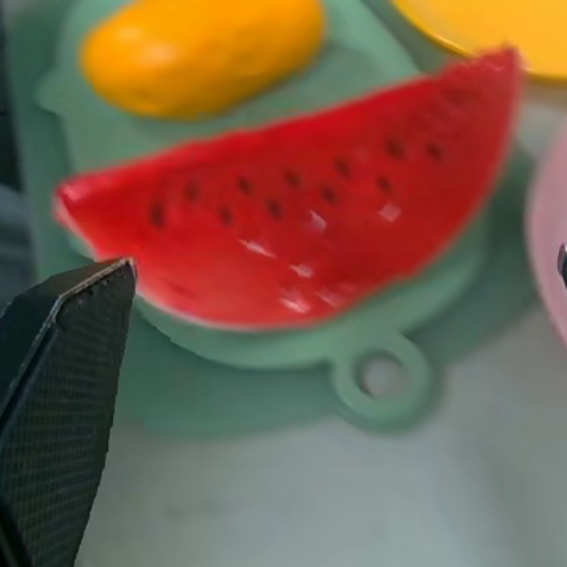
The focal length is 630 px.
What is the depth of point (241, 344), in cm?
24.3
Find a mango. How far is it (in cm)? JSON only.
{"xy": [222, 32], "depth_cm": 27.3}
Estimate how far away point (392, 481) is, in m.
0.21
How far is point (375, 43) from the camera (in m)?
0.33
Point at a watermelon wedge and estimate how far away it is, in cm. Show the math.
Position in the image: (271, 226)
Edges: (283, 121), (340, 311)
Span in the image = √((340 − 283)² + (311 − 121)²) = 198 px
Actual span ≈ 7.1 cm
Depth = focal length × actual span / span in the image = 630 × 7.1 / 198 = 22.6 cm
